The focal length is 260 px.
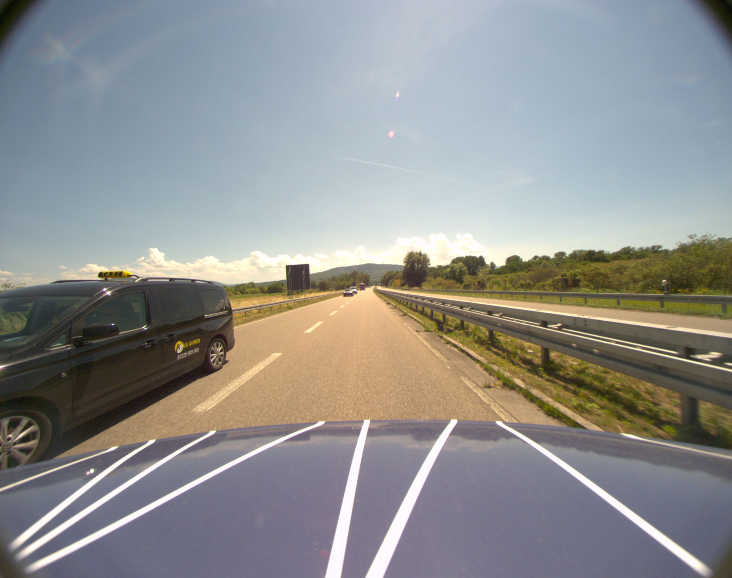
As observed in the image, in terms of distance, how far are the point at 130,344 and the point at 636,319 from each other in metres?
15.3

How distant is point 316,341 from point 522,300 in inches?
744

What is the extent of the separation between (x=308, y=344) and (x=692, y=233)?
30823 millimetres

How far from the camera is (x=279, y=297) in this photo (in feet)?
90.6

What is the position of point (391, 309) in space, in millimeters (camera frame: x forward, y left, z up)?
(18321, -1719, -1259)

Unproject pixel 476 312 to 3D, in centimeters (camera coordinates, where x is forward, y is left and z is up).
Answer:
(697, -295, -56)

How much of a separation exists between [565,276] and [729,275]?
1181cm

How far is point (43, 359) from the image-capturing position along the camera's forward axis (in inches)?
100

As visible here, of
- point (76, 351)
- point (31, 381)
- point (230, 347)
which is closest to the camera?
point (31, 381)

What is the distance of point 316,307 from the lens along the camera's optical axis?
74.9 feet

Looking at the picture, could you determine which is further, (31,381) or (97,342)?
(97,342)

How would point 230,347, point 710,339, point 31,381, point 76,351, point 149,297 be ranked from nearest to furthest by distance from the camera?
point 31,381 → point 76,351 → point 149,297 → point 230,347 → point 710,339

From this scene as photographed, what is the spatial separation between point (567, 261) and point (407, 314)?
50175 millimetres

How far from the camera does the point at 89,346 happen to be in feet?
9.30

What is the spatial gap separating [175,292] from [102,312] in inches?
46.3

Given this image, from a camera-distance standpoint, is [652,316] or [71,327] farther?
[652,316]

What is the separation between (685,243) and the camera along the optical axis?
813 inches

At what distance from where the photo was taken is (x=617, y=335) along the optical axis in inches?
294

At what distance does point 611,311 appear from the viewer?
1257 cm

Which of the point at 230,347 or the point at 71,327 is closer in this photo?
the point at 71,327

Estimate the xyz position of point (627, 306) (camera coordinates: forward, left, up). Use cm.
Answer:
(1275, -1291, -71)

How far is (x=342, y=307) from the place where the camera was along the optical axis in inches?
878

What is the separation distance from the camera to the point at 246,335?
390 inches
